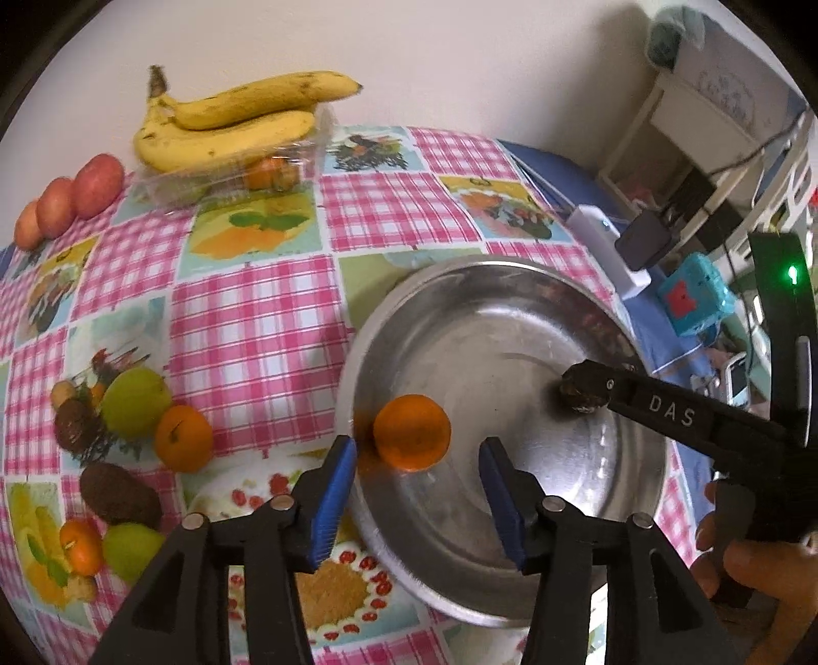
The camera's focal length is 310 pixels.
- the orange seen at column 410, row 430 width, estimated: 3.8 centimetres
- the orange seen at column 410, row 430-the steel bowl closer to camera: The orange
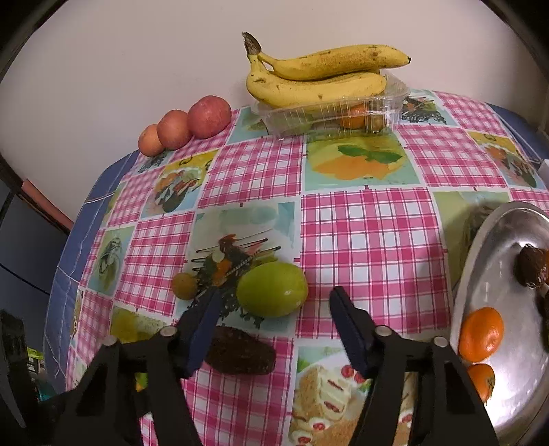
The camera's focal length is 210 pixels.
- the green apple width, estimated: 4.9 centimetres
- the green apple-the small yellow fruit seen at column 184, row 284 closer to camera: The green apple
